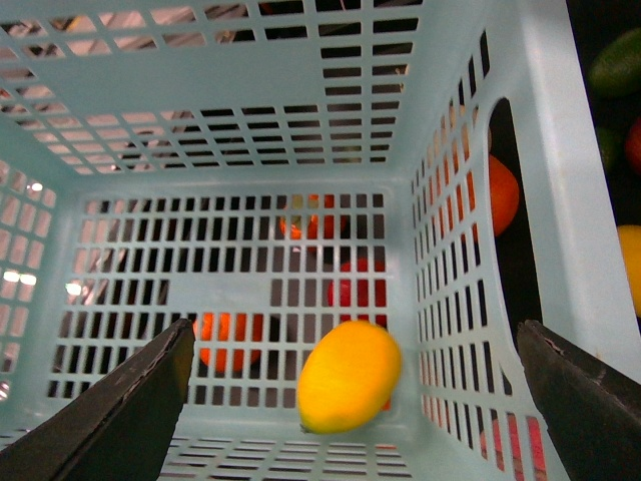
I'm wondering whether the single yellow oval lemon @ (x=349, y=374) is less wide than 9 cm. yes
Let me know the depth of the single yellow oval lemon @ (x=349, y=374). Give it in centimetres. 26.5 cm
